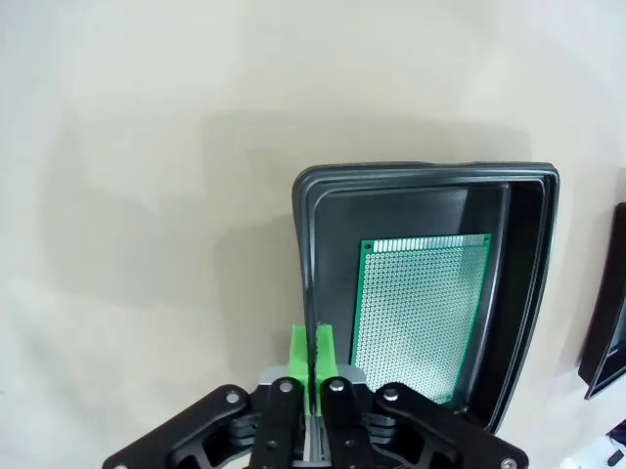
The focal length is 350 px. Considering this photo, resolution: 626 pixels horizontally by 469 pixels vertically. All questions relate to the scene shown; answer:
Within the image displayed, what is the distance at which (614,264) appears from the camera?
0.211 meters

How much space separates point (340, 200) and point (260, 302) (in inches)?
2.74

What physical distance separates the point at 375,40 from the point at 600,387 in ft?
1.146

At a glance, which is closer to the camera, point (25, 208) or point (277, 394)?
point (277, 394)

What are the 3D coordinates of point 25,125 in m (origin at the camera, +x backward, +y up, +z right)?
(-0.127, 0.057, -0.143)

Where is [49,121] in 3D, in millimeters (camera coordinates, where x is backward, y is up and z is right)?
(-130, 57, -128)

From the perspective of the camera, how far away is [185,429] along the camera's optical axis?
0.084m

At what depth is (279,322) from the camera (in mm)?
181

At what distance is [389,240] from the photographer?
0.152 m

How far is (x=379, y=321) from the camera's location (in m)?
0.164

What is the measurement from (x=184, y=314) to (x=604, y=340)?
32.0 centimetres

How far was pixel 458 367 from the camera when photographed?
0.189 m

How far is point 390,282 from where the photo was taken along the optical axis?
15.9 cm

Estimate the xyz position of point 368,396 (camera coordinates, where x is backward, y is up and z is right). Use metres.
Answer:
(-0.104, -0.050, 0.018)

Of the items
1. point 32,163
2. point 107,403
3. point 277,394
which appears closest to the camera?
point 277,394

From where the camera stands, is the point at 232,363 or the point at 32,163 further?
the point at 232,363

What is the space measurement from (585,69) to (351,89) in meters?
0.176

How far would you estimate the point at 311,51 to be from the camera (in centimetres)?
14.4

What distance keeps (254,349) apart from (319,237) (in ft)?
0.261

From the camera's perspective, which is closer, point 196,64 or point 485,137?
point 196,64

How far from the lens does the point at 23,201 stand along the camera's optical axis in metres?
0.138

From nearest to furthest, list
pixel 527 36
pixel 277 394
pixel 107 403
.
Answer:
pixel 277 394 < pixel 527 36 < pixel 107 403
